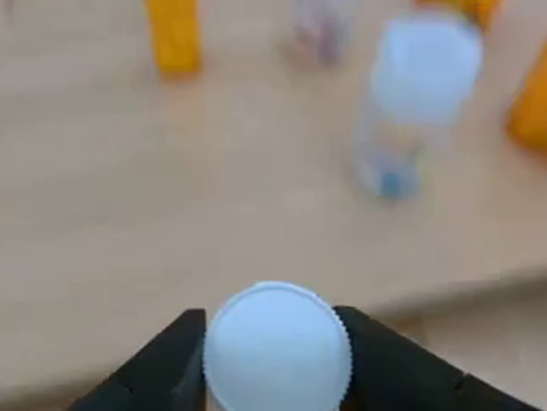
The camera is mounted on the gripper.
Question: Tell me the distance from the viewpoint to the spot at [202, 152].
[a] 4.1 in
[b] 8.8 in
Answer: [b]

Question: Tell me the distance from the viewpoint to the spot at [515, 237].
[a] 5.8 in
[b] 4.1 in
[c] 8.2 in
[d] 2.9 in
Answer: [c]

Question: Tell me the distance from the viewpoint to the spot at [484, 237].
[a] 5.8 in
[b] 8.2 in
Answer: [b]

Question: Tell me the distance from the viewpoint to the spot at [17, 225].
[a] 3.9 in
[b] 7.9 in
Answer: [b]

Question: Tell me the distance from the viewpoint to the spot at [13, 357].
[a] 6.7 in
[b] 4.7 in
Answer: [a]

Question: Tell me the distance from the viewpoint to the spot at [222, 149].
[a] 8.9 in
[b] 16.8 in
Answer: [a]

